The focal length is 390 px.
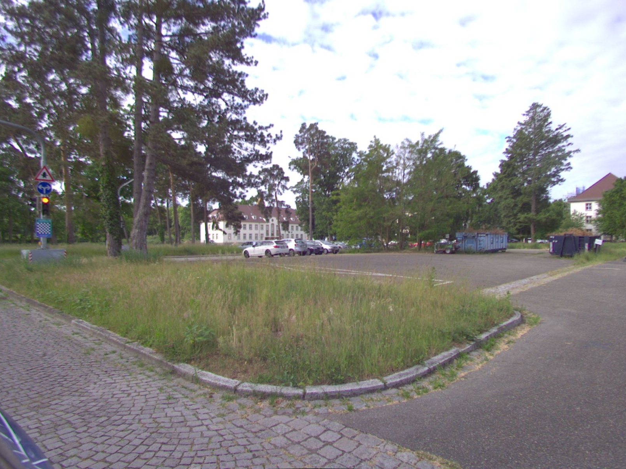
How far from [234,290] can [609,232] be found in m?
75.4

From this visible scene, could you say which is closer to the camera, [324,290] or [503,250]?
[324,290]

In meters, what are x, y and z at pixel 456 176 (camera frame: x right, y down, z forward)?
(12.10, -4.82, 32.83)

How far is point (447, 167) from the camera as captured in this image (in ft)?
106

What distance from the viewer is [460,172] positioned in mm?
30099

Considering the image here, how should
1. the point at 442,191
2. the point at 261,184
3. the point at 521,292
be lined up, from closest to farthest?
the point at 521,292
the point at 261,184
the point at 442,191

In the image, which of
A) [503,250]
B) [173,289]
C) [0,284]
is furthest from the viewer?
[503,250]

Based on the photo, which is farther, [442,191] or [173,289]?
[442,191]

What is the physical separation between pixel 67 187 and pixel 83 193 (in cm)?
158

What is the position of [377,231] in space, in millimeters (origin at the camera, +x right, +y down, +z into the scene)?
(5679, -247, 34253)

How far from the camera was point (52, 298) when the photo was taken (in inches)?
364

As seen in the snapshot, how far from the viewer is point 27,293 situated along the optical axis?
35.7ft

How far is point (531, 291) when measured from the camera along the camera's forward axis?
36.9 feet

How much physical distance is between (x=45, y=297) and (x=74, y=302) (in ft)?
6.36

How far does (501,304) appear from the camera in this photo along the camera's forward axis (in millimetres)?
7707

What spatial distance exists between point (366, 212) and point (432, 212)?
6601 millimetres

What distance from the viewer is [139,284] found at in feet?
25.0

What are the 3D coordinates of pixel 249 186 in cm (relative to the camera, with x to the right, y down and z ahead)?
(-393, -292, 2433)

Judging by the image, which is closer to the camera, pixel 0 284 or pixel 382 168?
pixel 0 284

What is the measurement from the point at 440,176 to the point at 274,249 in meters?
15.6

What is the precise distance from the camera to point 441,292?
25.9ft

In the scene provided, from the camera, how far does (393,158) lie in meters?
33.2

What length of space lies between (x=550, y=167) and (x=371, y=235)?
57.4 m
